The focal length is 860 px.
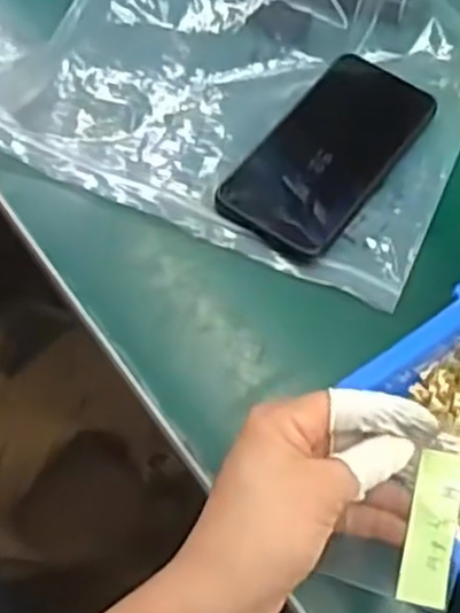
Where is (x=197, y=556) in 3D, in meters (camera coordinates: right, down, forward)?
(-0.012, 0.098, 0.340)

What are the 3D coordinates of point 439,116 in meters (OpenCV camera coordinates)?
(0.140, -0.127, 0.561)

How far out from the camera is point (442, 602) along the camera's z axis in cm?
35.5

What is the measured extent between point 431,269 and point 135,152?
0.20 m

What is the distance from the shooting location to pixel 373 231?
518 millimetres

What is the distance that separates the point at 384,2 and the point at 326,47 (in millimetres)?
54

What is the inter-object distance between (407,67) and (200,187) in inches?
7.00

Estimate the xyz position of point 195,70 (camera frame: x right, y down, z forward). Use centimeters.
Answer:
(-2.3, -16.3, 58.4)

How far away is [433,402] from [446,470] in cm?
8.0

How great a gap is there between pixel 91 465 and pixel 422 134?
635 mm

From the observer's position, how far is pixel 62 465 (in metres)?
1.04

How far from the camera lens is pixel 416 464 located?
1.256 feet

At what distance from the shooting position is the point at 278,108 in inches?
21.94

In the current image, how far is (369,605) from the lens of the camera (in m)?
0.42

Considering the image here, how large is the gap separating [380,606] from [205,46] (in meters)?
0.38

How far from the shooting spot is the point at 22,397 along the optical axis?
3.466 feet

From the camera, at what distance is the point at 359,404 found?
37.5cm

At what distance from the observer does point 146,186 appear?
52.4cm
